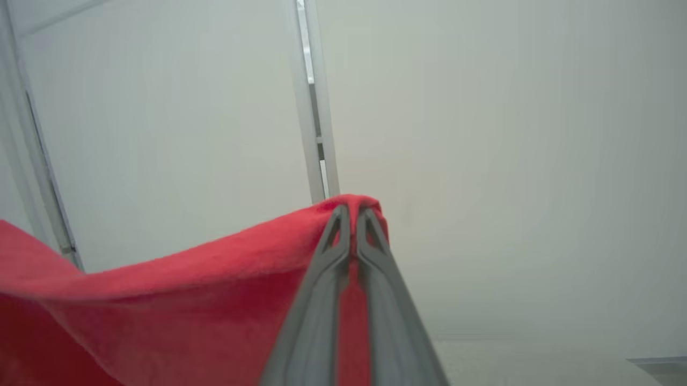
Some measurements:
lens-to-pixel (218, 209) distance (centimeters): 82
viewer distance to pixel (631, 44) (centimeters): 52
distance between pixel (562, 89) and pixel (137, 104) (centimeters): 115
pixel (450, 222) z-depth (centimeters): 68
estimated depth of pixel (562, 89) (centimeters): 57
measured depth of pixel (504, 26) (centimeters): 56
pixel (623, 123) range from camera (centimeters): 56
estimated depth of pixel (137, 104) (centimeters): 80
